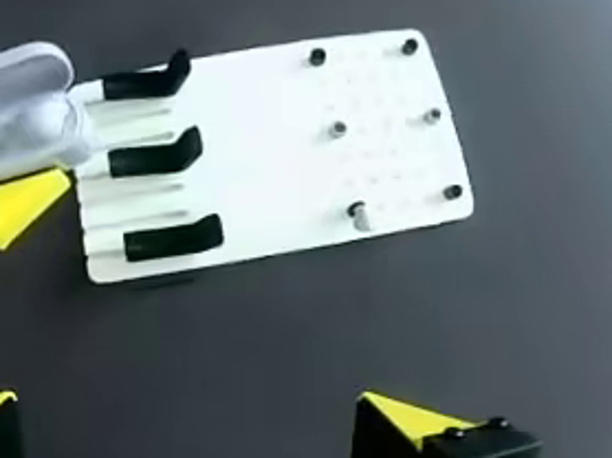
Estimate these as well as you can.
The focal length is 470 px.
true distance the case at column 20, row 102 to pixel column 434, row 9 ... 36.2 cm
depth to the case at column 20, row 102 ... 13.6 cm
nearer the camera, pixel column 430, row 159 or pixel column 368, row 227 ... pixel column 368, row 227
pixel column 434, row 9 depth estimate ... 38.0 cm
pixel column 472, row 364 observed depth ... 34.6 cm
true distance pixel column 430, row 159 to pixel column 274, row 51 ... 14.7 cm
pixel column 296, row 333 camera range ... 32.9 cm
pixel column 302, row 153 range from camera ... 34.0 cm
